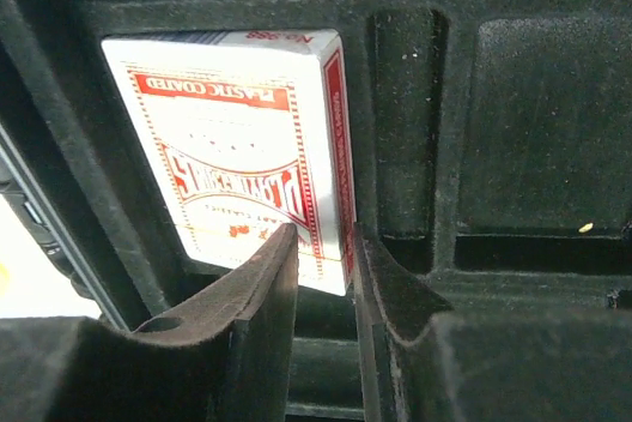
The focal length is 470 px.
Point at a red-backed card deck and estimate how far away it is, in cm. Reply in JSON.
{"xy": [232, 144], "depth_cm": 13.9}
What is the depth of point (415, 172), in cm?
16.5
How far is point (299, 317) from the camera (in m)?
0.214
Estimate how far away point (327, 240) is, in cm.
15.4
